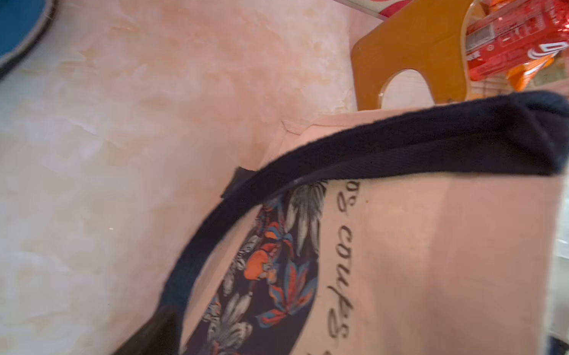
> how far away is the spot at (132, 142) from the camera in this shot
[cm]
I'd estimate 28.7 centimeters.
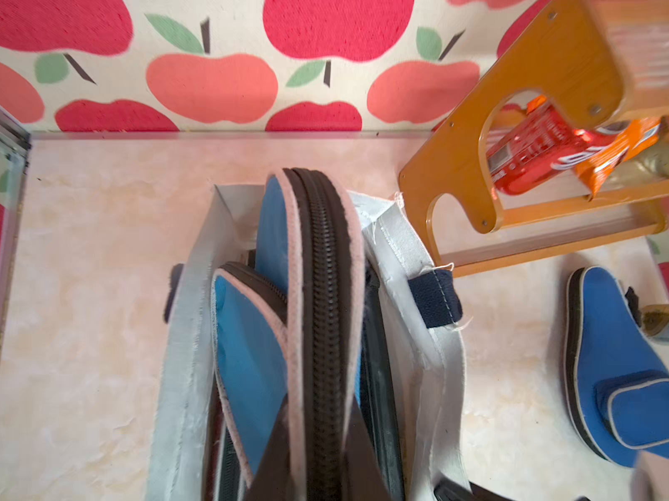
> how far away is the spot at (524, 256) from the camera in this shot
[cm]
I'd estimate 52.4 centimeters.
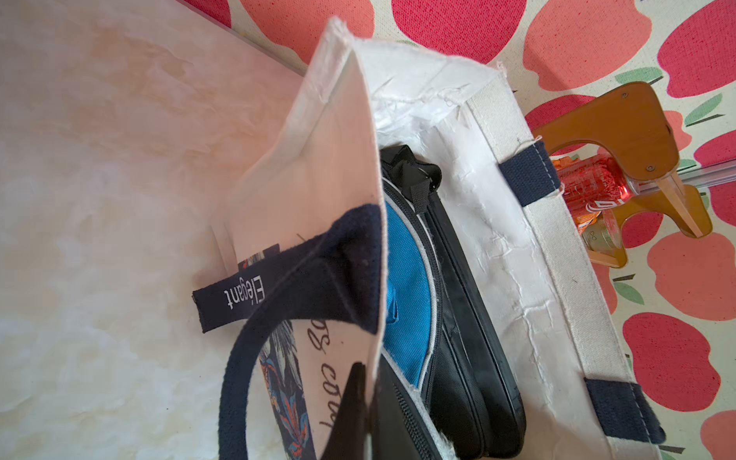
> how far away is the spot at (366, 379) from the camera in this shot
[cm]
I'd estimate 7.9 centimeters.
